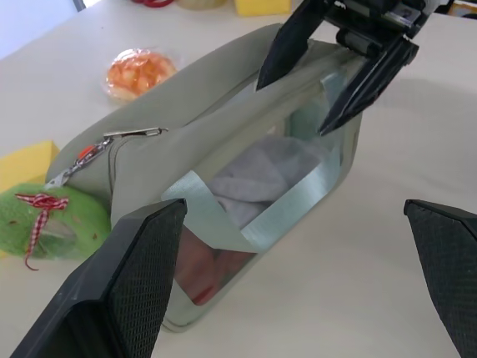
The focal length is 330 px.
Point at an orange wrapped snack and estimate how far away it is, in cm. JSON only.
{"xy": [137, 72], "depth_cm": 42.5}
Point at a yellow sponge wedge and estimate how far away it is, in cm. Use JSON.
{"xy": [24, 163], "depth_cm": 31.3}
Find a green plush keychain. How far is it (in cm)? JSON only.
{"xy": [52, 221], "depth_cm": 18.7}
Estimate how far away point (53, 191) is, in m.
0.18
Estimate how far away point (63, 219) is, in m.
0.19
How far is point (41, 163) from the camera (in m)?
0.31
